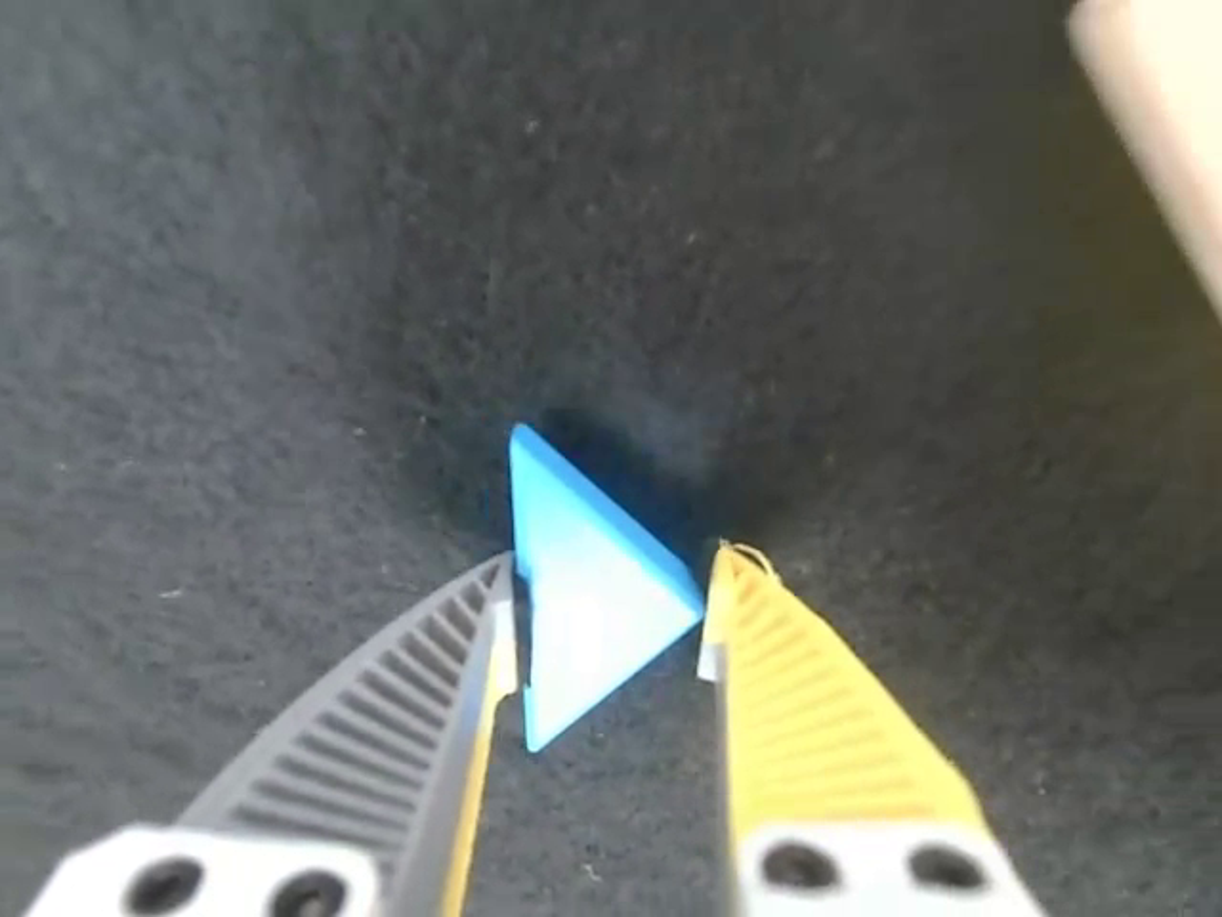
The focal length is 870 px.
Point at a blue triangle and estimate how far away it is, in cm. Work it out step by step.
Position in the image: (579, 595)
Edge pixels: (526, 588), (692, 576)
Size in pixels = sqrt((692 - 526)**2 + (588 - 576)**2) = 166 px
Physical size ~ 2.2 cm
Depth = focal length * physical size / size in pixels = 870 * 2.2 / 166 = 11.5 cm
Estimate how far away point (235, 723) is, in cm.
13.4
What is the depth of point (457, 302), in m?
0.103
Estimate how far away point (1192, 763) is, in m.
0.138
